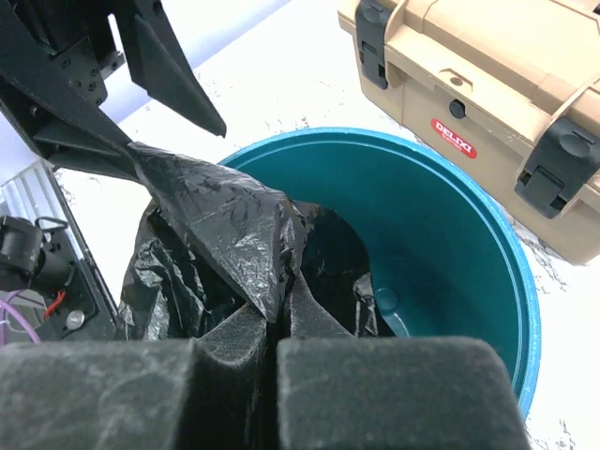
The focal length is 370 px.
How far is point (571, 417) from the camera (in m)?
0.382
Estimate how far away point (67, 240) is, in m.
0.624
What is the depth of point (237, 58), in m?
0.742
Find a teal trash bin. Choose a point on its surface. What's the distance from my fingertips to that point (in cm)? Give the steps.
Where the fingertips would meet: at (288, 275), depth ≈ 14.9 cm
Teal trash bin: at (451, 271), depth ≈ 30.4 cm
Ahead = object depth - fingertip depth = 30.4 - 14.9 = 15.5 cm
Right of the fingertips ≈ 12.9 cm
Down from the fingertips ≈ 1.7 cm
Total distance = sqrt(ahead^2 + right^2 + down^2) = sqrt(15.5^2 + 12.9^2 + 1.7^2) = 20.2 cm
